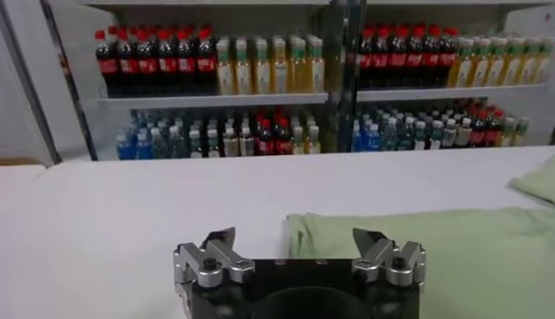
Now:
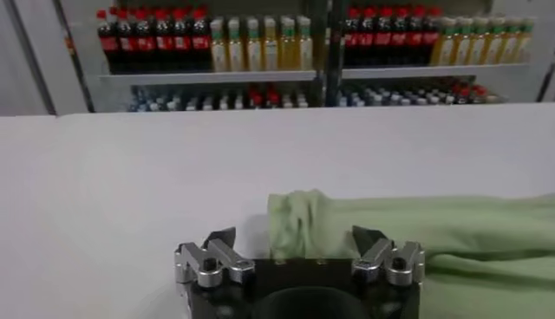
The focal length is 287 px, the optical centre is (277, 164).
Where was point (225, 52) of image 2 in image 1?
[231, 74]
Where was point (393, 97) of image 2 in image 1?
[407, 120]
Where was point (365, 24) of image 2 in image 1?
[380, 45]
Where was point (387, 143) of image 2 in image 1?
[451, 208]
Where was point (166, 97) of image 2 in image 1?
[167, 120]
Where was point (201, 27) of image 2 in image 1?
[207, 48]
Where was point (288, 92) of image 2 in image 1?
[296, 113]
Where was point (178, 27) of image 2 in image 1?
[182, 48]
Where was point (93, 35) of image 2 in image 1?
[90, 57]
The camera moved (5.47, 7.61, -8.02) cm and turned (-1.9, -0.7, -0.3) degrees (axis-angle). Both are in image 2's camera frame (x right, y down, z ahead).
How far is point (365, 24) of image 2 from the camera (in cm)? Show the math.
In image 1: (380, 45)
Lens distortion: small
With the camera's turn undone = (380, 45) rotated by (1.9, 0.7, 0.3) degrees = (386, 34)
Shift in x = 386 - 365 = 21 px
Pixels from centre = 386 - 277 = 109 px
Depth = (focal length · move right - pixels from centre · move ahead) / shift = (287 · 5.47 - 109 · (-8.02)) / 21 = (1569.89 - (-874.18)) / 21 = 2444.07 / 21 = 116.4 cm
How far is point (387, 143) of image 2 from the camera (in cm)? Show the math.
In image 1: (451, 208)
Lens distortion: small
With the camera's turn undone = (451, 208) rotated by (1.9, 0.7, 0.3) degrees = (455, 200)
Shift in x = 455 - 387 = 68 px
Pixels from centre = 455 - 277 = 178 px
Depth = (focal length · move right - pixels from centre · move ahead) / shift = (287 · 5.47 - 178 · (-8.02)) / 68 = (1569.89 - (-1427.56)) / 68 = 2997.45 / 68 = 44.1 cm
